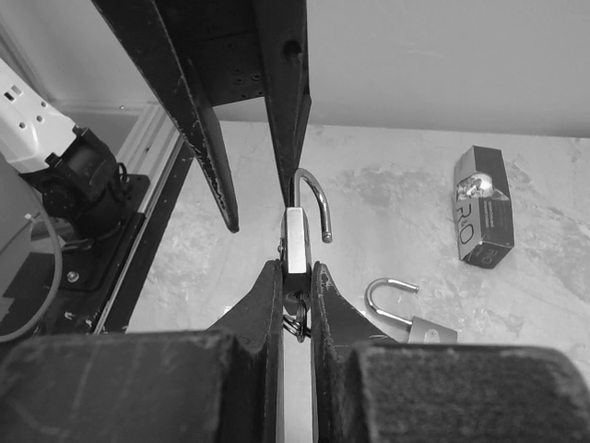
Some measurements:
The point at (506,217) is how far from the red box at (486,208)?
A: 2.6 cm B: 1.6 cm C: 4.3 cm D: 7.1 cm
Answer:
A: 2.6 cm
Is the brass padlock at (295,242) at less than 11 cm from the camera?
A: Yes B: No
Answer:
B: No
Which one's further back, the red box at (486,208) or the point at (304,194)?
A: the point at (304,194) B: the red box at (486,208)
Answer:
A: the point at (304,194)
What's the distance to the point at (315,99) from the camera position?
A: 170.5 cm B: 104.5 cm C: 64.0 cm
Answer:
C: 64.0 cm
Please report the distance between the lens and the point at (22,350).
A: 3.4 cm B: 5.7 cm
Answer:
A: 3.4 cm
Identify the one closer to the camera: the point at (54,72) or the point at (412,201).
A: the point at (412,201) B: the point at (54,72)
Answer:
A: the point at (412,201)
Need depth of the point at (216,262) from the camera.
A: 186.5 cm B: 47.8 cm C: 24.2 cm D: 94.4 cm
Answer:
B: 47.8 cm
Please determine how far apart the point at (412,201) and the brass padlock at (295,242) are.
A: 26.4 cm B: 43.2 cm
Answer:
B: 43.2 cm
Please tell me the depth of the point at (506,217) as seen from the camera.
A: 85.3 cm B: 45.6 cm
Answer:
B: 45.6 cm
